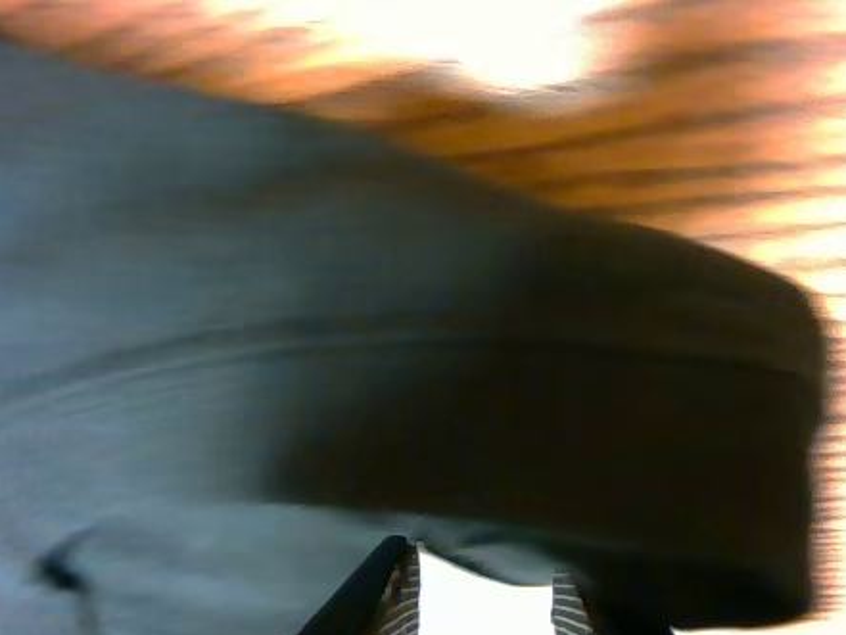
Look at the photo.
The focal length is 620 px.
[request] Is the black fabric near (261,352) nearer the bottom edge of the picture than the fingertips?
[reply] no
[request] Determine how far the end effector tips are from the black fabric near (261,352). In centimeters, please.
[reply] 6.0
